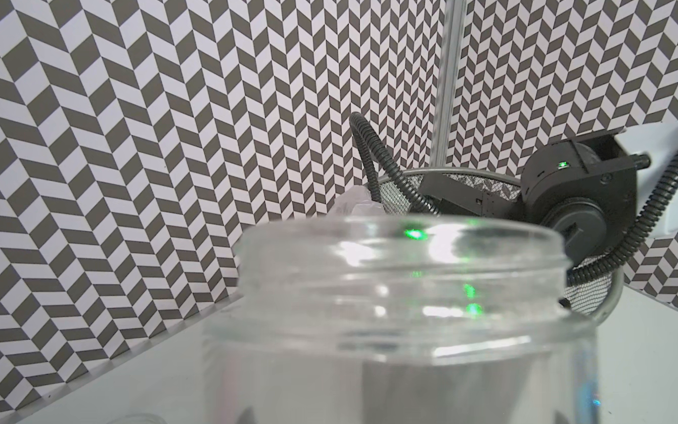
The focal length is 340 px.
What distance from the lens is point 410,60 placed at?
65.3 centimetres

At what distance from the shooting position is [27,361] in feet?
1.42

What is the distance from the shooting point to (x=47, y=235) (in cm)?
40.5

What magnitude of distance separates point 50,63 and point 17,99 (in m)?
0.04

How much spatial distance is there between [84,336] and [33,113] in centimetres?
25.6

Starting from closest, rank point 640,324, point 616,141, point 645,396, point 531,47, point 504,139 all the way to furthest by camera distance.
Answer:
point 616,141, point 645,396, point 640,324, point 531,47, point 504,139

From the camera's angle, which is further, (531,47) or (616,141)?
(531,47)

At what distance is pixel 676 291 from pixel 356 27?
72.3 centimetres

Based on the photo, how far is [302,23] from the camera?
0.49 meters

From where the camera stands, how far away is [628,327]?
1.564ft

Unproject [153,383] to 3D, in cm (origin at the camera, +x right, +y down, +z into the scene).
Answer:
(-23.1, 20.6, 45.4)

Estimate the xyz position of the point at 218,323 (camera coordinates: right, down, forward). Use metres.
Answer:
(-0.026, 0.023, 0.078)

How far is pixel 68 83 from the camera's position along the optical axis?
14.68 inches

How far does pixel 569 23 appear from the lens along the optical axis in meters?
0.56

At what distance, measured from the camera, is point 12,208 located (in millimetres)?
380

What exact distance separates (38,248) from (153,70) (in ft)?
0.71

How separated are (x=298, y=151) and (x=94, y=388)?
0.40 m

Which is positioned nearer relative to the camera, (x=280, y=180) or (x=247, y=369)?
(x=247, y=369)

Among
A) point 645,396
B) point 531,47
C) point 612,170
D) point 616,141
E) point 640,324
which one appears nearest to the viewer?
point 612,170

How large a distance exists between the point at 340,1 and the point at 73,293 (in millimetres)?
502

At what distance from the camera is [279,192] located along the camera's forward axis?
0.57m

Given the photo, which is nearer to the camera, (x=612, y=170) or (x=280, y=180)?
(x=612, y=170)

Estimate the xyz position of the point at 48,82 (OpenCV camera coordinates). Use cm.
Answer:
(-27.2, -11.4, 36.4)
